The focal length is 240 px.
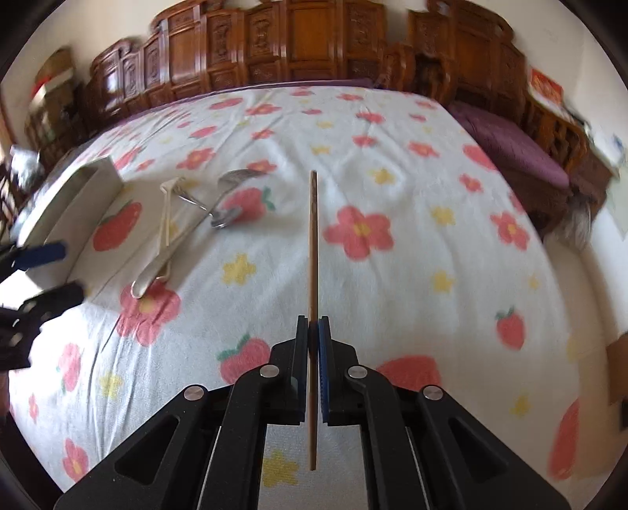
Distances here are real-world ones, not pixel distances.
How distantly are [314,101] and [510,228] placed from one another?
39.6 cm

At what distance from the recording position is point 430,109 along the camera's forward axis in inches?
15.22

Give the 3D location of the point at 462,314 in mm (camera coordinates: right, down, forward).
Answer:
(105, 35, 144)

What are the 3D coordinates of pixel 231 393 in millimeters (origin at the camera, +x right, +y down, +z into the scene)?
(-25, 40, 65)

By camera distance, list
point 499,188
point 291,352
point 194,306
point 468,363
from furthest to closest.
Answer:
point 499,188, point 194,306, point 468,363, point 291,352

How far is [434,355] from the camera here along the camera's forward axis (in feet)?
0.426

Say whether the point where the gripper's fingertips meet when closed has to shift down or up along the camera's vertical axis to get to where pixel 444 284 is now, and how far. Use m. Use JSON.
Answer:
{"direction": "up", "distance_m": 0.022}

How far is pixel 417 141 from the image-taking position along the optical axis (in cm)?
28.6

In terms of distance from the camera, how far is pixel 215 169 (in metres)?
0.254

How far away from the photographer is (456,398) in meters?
0.112

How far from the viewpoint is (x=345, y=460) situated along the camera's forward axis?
98 mm

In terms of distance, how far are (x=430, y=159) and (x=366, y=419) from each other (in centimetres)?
29.5

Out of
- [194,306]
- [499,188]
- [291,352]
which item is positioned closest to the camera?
[291,352]

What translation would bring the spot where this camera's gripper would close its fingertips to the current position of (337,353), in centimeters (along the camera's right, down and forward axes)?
(0.9, -0.1, -3.7)

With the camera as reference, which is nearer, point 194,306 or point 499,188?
point 194,306

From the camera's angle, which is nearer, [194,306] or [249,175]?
[194,306]

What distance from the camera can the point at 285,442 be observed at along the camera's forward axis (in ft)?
0.347

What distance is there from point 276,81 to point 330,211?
113.4cm

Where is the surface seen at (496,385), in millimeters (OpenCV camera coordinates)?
(123, 81, 112)

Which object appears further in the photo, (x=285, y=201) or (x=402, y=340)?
(x=285, y=201)

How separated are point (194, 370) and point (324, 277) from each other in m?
0.107

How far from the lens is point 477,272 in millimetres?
163

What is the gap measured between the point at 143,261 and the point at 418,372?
0.233 m

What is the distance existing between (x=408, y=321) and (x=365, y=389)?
0.289 feet

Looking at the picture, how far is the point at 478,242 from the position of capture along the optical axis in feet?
0.590

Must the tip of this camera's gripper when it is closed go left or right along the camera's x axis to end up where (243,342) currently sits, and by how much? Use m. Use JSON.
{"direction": "left", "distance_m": 0.044}

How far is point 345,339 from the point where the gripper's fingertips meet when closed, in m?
0.023
